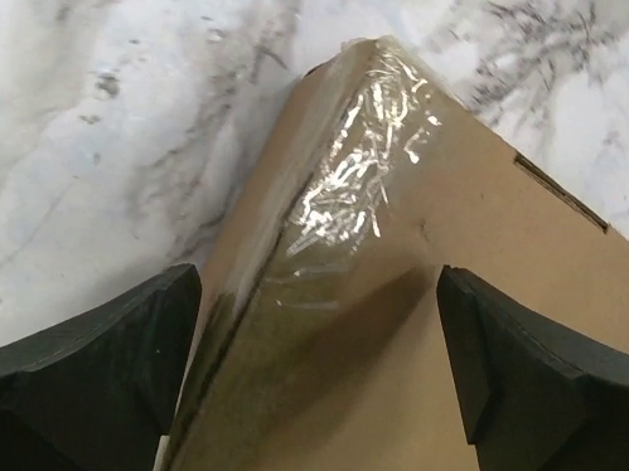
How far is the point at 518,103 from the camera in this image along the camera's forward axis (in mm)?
241

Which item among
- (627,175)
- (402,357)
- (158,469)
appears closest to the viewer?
(158,469)

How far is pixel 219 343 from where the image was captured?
0.13 m

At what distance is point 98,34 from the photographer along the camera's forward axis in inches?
6.52

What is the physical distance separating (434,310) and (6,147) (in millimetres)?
146

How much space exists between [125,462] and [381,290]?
80mm

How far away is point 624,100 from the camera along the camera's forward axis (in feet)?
0.89

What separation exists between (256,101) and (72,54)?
64mm

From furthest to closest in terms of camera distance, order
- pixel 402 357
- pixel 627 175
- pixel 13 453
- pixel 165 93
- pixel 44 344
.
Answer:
1. pixel 627 175
2. pixel 165 93
3. pixel 402 357
4. pixel 44 344
5. pixel 13 453

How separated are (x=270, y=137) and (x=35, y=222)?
0.09m

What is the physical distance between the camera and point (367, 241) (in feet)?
0.47

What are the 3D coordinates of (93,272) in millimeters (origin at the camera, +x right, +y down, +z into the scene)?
(-77, 13, 177)

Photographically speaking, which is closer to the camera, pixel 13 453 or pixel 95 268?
pixel 13 453

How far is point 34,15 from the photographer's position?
0.16 metres

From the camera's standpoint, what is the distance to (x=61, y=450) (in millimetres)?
79

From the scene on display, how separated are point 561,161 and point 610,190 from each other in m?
0.05

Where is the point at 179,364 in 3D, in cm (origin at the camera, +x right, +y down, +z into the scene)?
(-3.5, 3.4, 13.3)

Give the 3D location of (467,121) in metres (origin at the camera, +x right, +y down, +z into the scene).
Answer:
(0.048, -0.036, 0.151)

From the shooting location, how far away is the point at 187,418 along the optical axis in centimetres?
13.2

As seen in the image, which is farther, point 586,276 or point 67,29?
point 586,276

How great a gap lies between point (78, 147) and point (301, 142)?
3.18 inches

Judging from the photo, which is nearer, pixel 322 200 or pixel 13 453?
pixel 13 453

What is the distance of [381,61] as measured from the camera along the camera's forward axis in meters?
0.14
